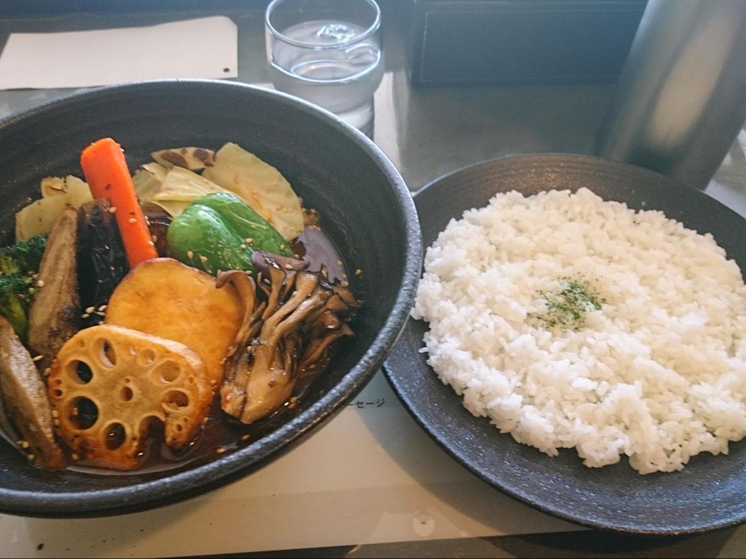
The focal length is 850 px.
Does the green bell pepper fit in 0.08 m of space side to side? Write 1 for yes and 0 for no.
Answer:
1
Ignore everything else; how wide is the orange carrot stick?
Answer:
0.019 m
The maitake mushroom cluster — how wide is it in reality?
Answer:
0.059 m
